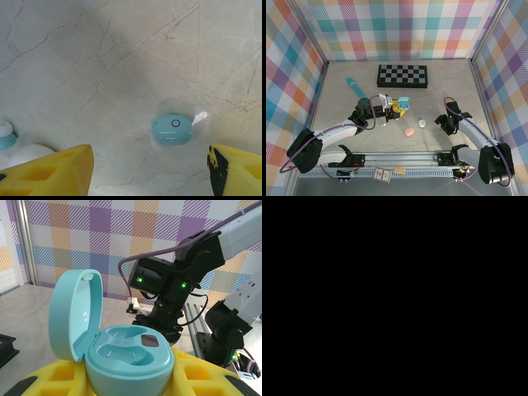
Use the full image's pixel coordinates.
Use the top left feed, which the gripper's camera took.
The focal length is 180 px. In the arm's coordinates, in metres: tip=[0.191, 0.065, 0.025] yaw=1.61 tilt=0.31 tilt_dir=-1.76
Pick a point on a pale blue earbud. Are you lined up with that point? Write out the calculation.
Pale blue earbud: pixel (171, 130)
Where the gripper would land: (153, 143)
Error right in the image ≈ 0.009 m
Error up in the image ≈ 0.010 m
Image right, in the arm's axes = (cos(yaw), sin(yaw)) = (cos(1.61), sin(1.61)) = (-0.039, 0.999)
Image up, in the arm's axes = (-sin(yaw), cos(yaw)) = (-0.999, -0.039)
Move = error right * image right + error up * image up = 0.009 * (-0.039, 0.999) + 0.010 * (-0.999, -0.039) = (-0.010, 0.009) m
Goal = tip + move = (0.191, 0.065) + (-0.010, 0.009) = (0.181, 0.074) m
Length of the move = sqrt((-0.010)^2 + 0.009^2) = 0.013 m
Lined up (within 0.02 m)? 0.013 < 0.02, so yes
